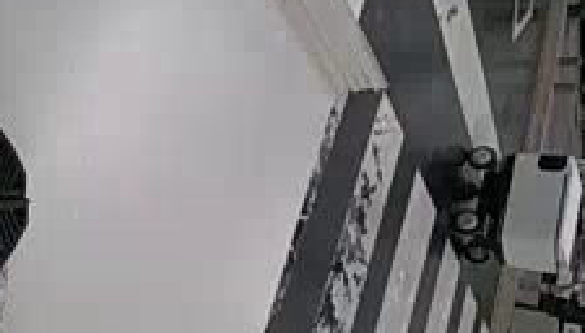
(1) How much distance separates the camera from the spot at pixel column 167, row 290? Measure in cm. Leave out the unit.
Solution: 34.1
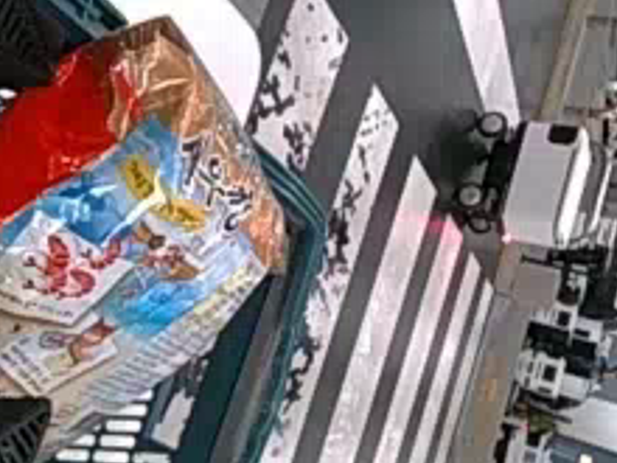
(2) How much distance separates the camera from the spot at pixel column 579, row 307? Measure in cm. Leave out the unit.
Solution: 888.4
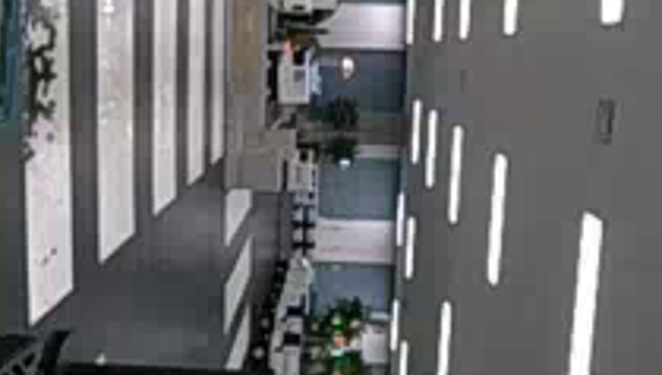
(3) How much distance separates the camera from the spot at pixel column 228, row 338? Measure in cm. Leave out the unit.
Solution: 742.6
